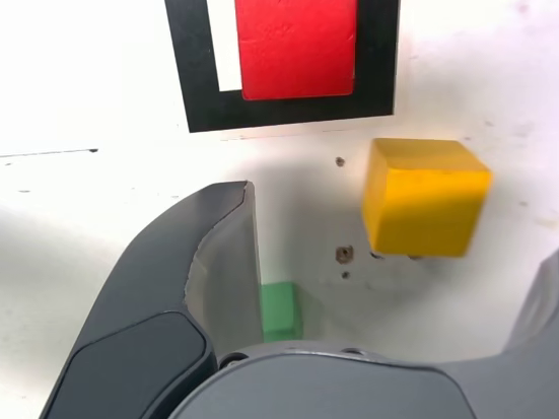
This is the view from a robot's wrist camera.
### Based on the image, is the yellow cube near <424, 195> more than 2cm across? Format: JSON
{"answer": true}

### In the image, should the green cube near <280, 310> move up or down to reach the yellow cube near <424, 195>? Format: JSON
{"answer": "up"}

### Right or left? Which way must the yellow cube near <424, 195> be moved for it to appear horizontally centred in the photo? Format: JSON
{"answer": "left"}

### Which side of the image would the yellow cube near <424, 195> move toward on its way to the green cube near <280, 310>, the left or the right? Format: JSON
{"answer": "left"}

